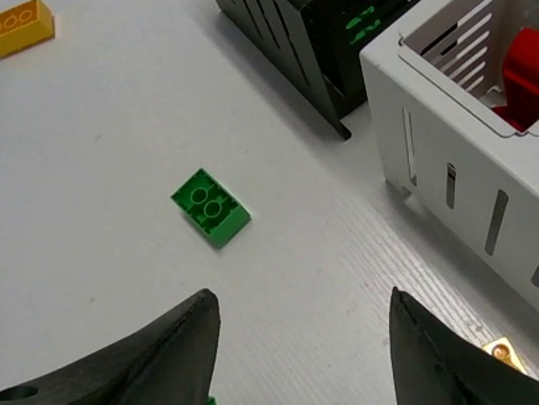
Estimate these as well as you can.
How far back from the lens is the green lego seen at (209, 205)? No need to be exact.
0.36 meters.
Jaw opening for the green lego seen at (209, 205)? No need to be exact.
0.03 meters.
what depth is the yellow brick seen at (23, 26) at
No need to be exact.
0.47 meters.
